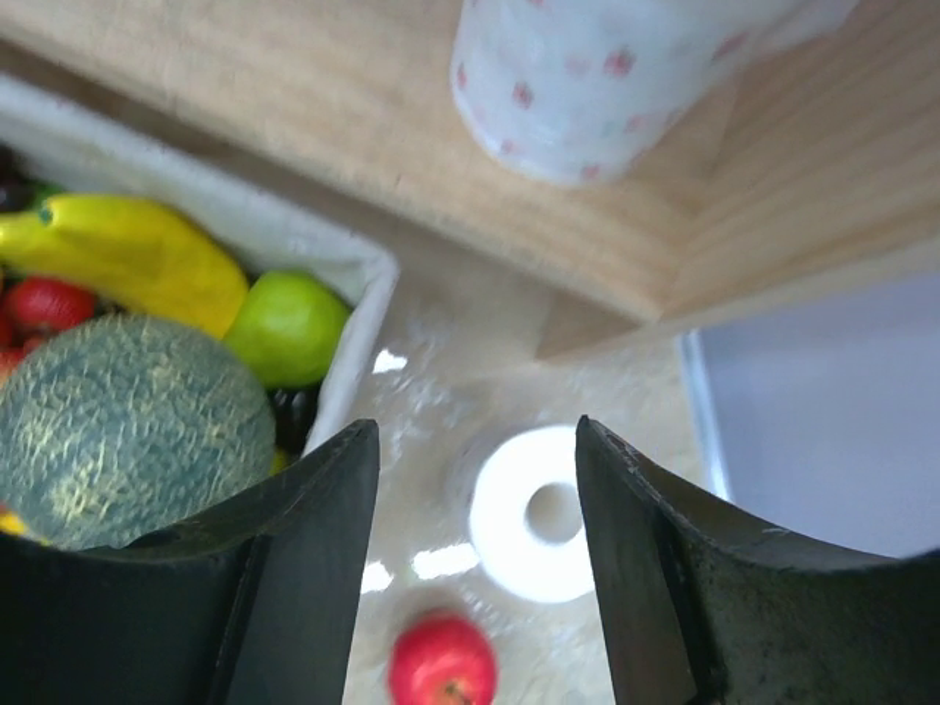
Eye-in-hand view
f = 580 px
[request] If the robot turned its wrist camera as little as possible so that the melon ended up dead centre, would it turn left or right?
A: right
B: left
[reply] B
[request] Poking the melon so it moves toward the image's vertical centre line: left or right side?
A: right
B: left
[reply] B
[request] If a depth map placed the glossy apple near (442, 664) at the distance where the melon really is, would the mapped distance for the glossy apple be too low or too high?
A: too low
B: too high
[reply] A
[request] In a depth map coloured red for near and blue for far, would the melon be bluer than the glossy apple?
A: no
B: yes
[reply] A
